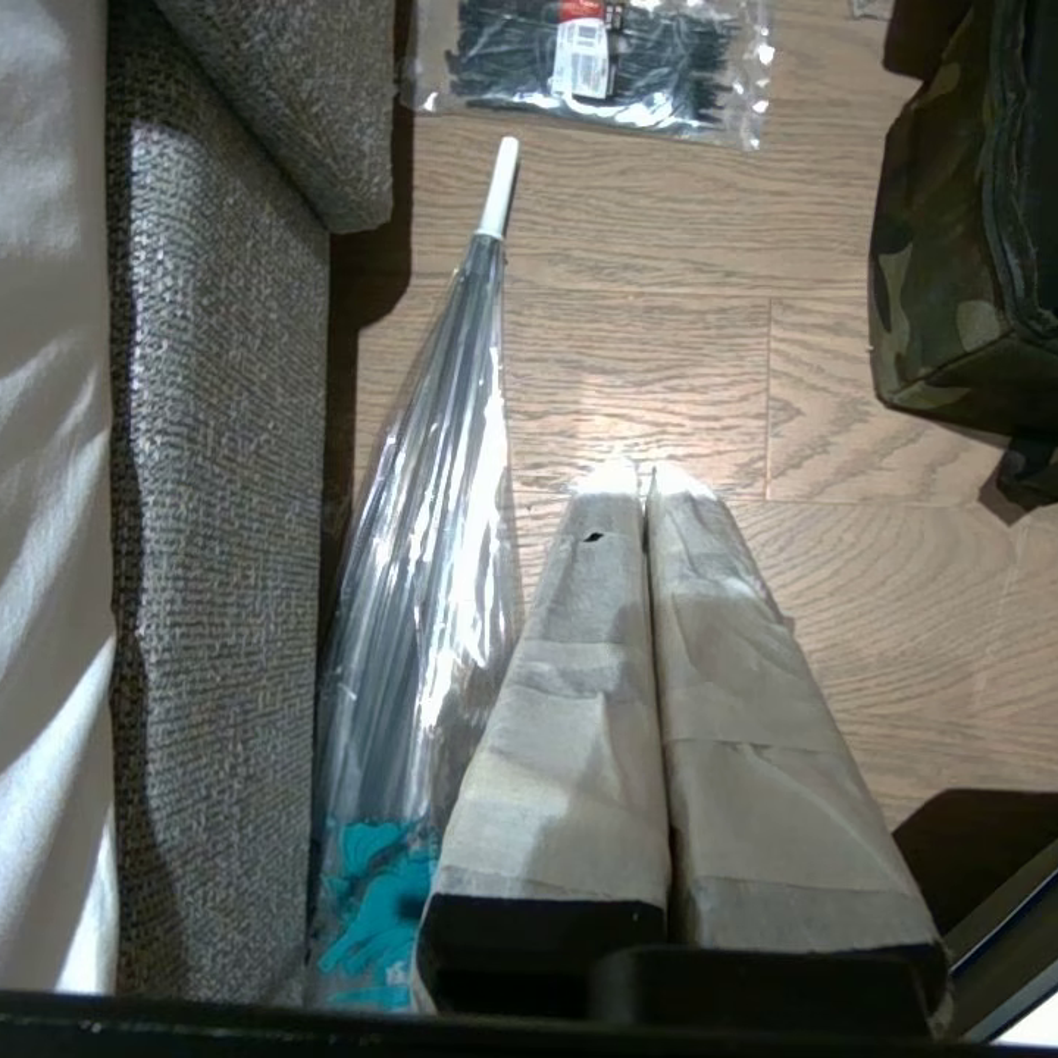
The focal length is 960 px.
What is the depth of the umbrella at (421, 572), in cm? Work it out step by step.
Physical size: about 10.8 cm
Edges: (347, 558), (520, 592)
Apparent size = sqrt((520 - 347)^2 + (592 - 558)^2) = 176 px
Depth = focal length * physical size / apparent size = 960 * 10.8 / 176 = 58.9 cm
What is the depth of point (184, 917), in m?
0.345
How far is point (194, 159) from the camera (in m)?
0.285
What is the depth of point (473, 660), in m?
0.566
